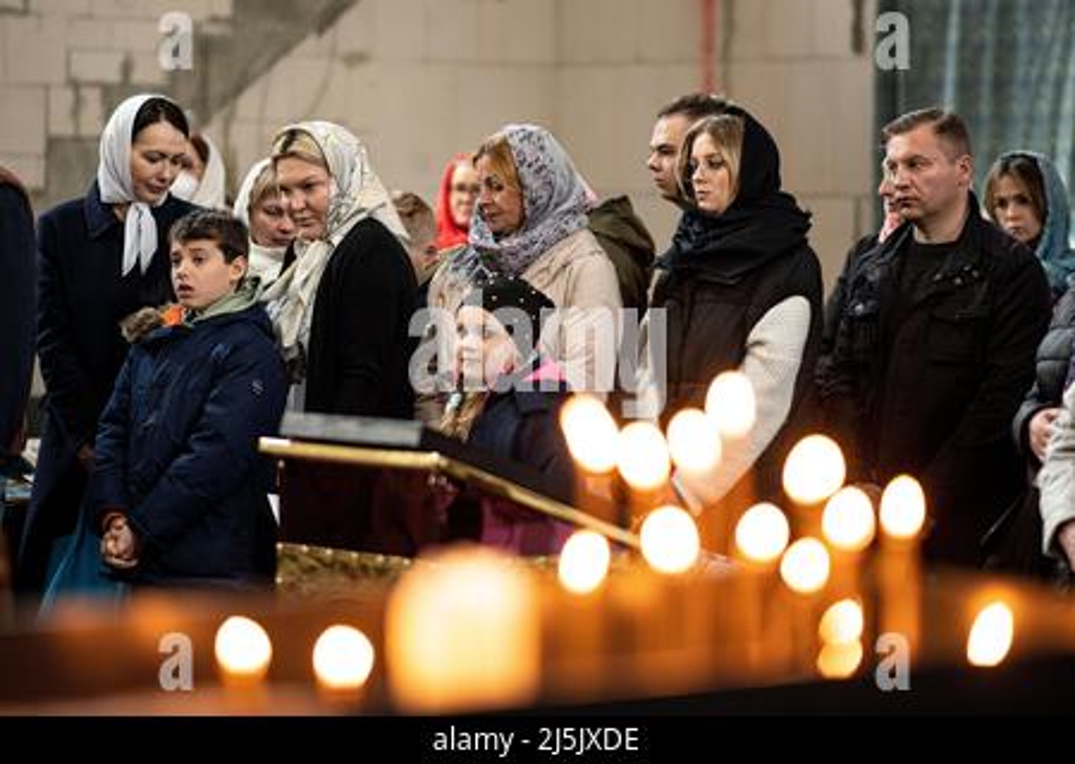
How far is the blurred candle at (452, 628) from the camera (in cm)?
446.9
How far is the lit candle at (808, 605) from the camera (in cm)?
501.7
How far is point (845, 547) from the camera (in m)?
5.118
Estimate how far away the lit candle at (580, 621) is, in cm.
477.0
